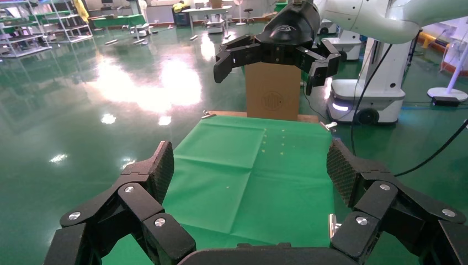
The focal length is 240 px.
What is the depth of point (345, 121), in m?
2.50
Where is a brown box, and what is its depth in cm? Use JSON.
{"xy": [272, 79], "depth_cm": 189.9}
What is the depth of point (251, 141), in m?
1.01
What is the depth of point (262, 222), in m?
0.67
